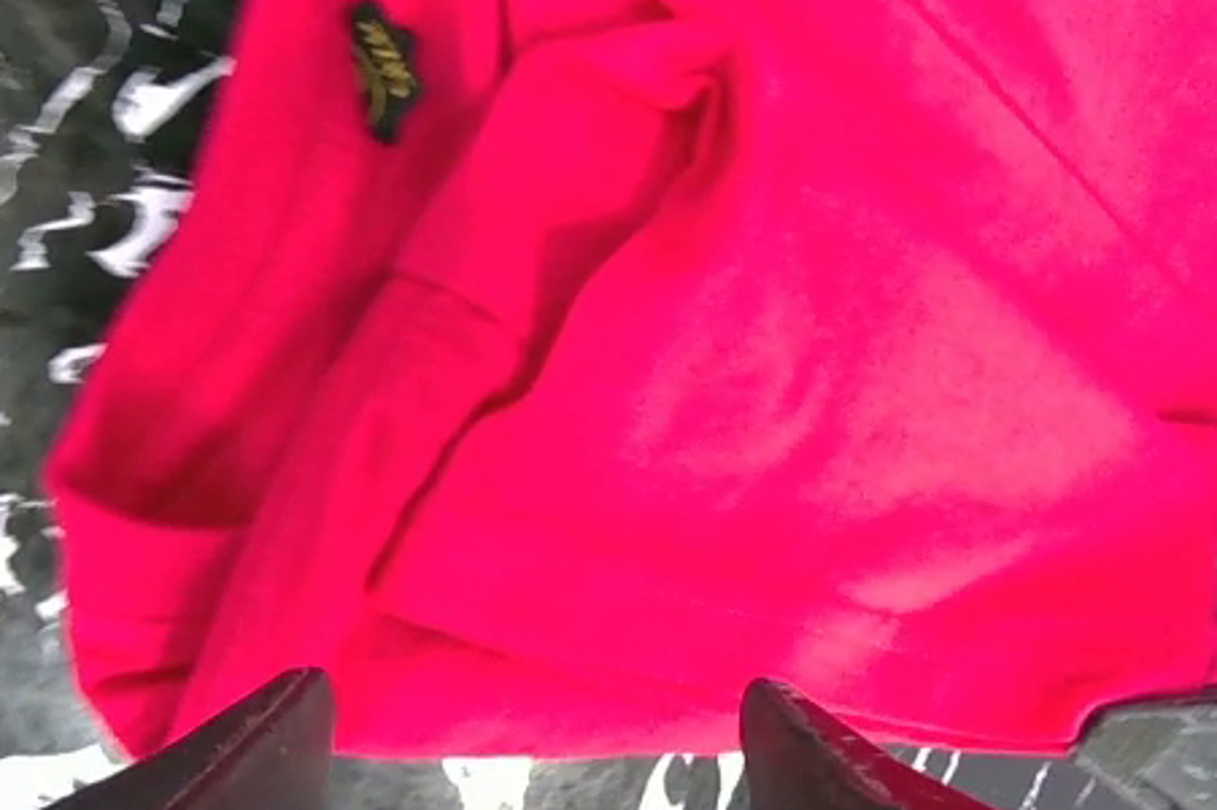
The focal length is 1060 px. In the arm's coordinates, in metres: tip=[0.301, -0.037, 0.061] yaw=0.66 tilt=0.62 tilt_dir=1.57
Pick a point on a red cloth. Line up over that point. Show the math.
Red cloth: pixel (859, 303)
Spot straight below the gripper: (462, 613)
Offset right in the image ≈ 0.072 m
Offset up in the image ≈ 0.048 m
Image right, in the arm's axes = (cos(yaw), sin(yaw)) = (cos(0.66), sin(0.66)) = (0.790, 0.613)
Image up, in the arm's axes = (-sin(yaw), cos(yaw)) = (-0.613, 0.790)
Move = offset right × image right + offset up × image up = 0.072 × (0.790, 0.613) + 0.048 × (-0.613, 0.790) = (0.027, 0.082) m
New position = tip + move = (0.301, -0.037) + (0.027, 0.082) = (0.328, 0.045) m
Length of the move = √(0.027² + 0.082²) = 0.086 m
Lined up before moving (within 0.02 m)? 0.086 ≥ 0.02, so no
